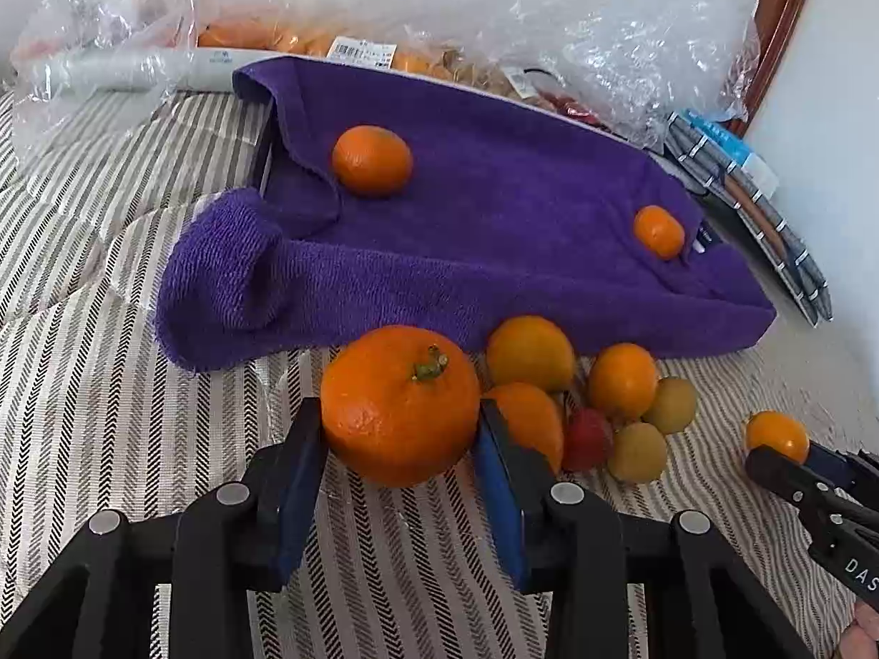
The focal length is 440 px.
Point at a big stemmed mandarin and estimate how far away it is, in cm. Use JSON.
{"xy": [400, 404], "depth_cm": 9.9}
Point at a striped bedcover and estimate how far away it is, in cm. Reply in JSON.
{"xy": [48, 374], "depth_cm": 11.5}
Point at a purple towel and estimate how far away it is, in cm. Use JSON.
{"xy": [478, 231], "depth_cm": 22.8}
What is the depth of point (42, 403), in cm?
10.7
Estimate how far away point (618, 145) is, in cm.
33.9
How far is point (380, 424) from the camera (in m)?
0.10
